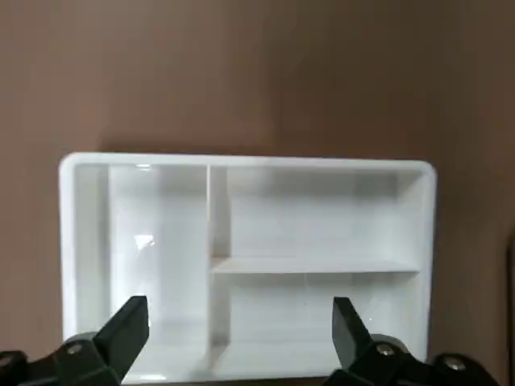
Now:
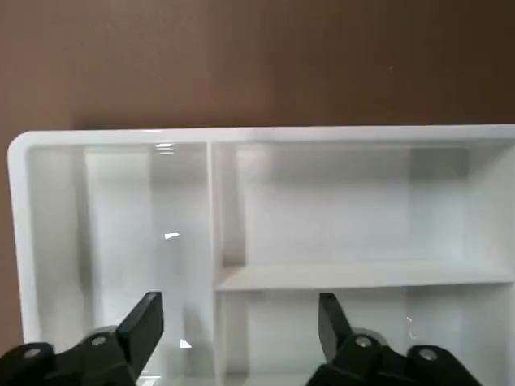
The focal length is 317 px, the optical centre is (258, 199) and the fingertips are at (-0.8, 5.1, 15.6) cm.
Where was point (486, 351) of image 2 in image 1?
[403, 319]
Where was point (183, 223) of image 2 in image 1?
[184, 223]
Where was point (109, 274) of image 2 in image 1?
[123, 261]
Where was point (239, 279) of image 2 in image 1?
[226, 266]
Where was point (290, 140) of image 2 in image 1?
[269, 167]
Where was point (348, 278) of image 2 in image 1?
[310, 265]
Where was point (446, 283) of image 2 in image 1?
[377, 271]
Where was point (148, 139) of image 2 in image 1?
[163, 161]
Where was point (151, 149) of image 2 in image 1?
[162, 167]
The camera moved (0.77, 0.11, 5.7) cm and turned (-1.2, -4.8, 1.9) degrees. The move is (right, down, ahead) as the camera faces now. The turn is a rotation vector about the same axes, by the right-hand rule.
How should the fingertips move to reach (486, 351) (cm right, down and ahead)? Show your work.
In image 1: (403, 319)
Lens distortion: small
With the camera's turn undone = (403, 319) rotated by (1.2, 4.8, -1.9) degrees = (439, 311)
Disparity in x = 439 - 486 = -47 px
Pixels from centre = 439 - 258 = 181 px
Depth = (focal length * move right - pixels from centre * move ahead) / disparity = (317 * 0.77 - 181 * 5.7) / (-47) = (244.09 - 1031.7) / (-47) = -787.61 / (-47) = 16.8 cm
Right of the camera = (x - centre x) * depth / focal length = (486 - 258) * 16.8 / 317 = 12.1 cm
Down from the camera = (y - centre y) * depth / focal length = (351 - 199) * 16.8 / 317 = 8.1 cm
From the fingertips = (right, down, depth) - fingertips = (12.1, 8.1, 16.8) - (-0.8, 5.1, 15.6) = (12.9, 3.0, 1.2) cm
Between the fingers? no
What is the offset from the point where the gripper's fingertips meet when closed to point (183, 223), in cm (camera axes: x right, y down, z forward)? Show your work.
In image 1: (184, 223)
Lens distortion: small
With the camera's turn undone = (184, 223) rotated by (1.2, 4.8, -1.9) degrees = (212, 218)
Disparity in x = 212 - 183 = 29 px
Pixels from centre = 212 - 258 = -46 px
Depth = (focal length * move right - pixels from centre * move ahead) / disparity = (317 * 0.77 - (-46) * 5.7) / 29 = (244.09 - (-262.2)) / 29 = 506.29 / 29 = 17.5 cm
Right of the camera = (x - centre x) * depth / focal length = (183 - 258) * 17.5 / 317 = -4.1 cm
Down from the camera = (y - centre y) * depth / focal length = (223 - 199) * 17.5 / 317 = 1.3 cm
From the fingertips = (right, down, depth) - fingertips = (-4.1, 1.3, 17.5) - (-0.8, 5.1, 15.6) = (-3.3, -3.8, 1.9) cm
Between the fingers? no
